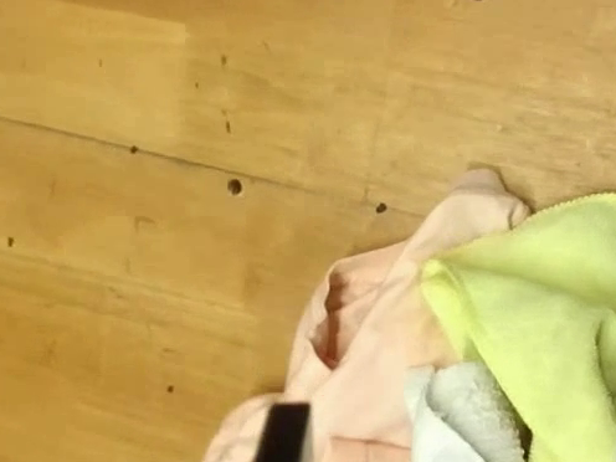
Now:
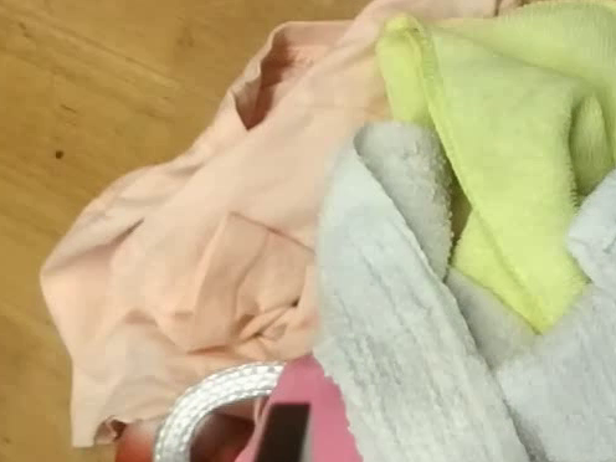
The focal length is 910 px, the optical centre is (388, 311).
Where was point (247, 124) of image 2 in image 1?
[328, 366]
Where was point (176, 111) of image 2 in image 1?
[259, 338]
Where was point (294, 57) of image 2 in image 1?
[350, 288]
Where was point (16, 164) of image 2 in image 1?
[137, 402]
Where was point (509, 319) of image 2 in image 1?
out of view
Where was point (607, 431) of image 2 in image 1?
out of view
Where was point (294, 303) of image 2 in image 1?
out of view
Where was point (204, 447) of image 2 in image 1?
out of view
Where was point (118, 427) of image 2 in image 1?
out of view
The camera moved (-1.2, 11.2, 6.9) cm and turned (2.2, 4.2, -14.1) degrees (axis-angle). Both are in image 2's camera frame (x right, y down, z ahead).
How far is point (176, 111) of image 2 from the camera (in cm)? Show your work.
Match in image 1: (259, 338)
Lens distortion: small
Corrected for the turn = (259, 338) rotated by (-2.2, -4.2, 14.1) degrees = (184, 332)
Parallax in y = 332 - 111 = 221 px
Pixels from centre = 332 - 311 = 21 px
Depth = (focal length · move down - pixels from centre · move ahead) / parallax = (910 · 11.2 - 21 · 6.9) / 221 = (10192 - 144.9) / 221 = 10047.1 / 221 = 45.5 cm
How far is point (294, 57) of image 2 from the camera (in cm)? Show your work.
Match in image 1: (350, 288)
Lens distortion: small
Corrected for the turn = (350, 288) rotated by (-2.2, -4.2, 14.1) degrees = (286, 306)
Parallax in y = 306 - 57 = 249 px
Pixels from centre = 306 - 311 = -5 px
Depth = (focal length · move down - pixels from centre · move ahead) / parallax = (910 · 11.2 - (-5) · 6.9) / 249 = (10192 - (-34.5)) / 249 = 10226.5 / 249 = 41.1 cm
